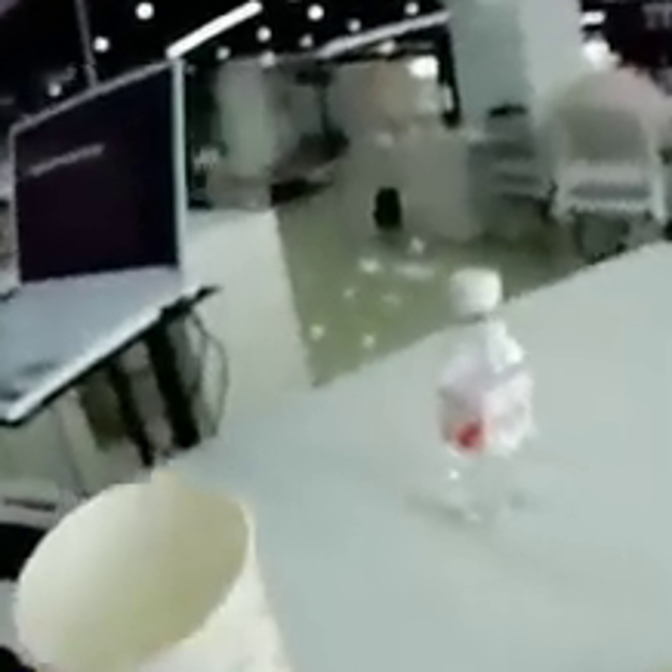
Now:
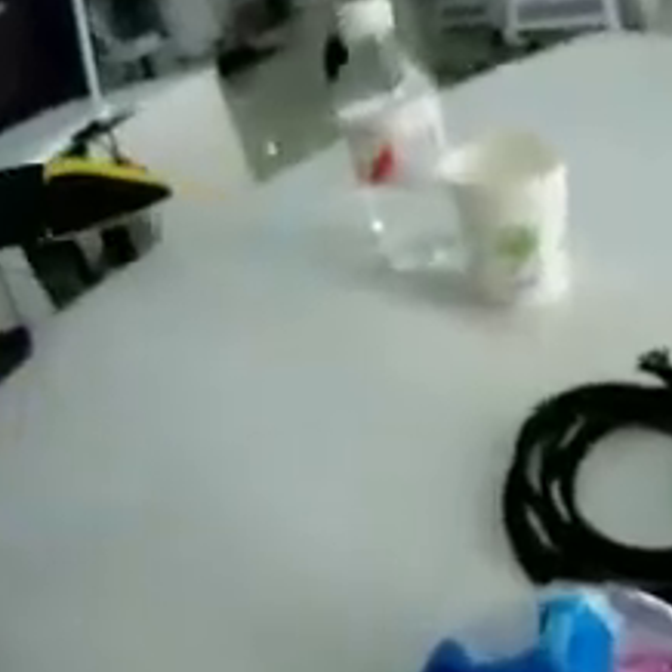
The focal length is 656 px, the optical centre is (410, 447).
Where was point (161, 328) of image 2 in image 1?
hidden
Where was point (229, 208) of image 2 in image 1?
[296, 411]
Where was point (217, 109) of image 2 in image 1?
[274, 259]
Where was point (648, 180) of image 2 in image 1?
out of view
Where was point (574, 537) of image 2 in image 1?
out of view
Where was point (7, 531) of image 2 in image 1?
out of view
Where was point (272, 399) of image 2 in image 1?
[349, 641]
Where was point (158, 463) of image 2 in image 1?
out of view
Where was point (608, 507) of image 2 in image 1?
out of view
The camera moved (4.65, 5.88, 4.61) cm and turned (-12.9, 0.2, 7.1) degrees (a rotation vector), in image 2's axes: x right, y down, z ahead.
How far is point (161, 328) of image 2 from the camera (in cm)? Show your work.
Same point in image 1: hidden, so can't triangulate
Depth by eye ≈ 44.9 cm
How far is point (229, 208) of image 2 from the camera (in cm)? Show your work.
Same point in image 1: (296, 411)
Lens distortion: too large to triangulate
Depth by eye ≈ 60.7 cm
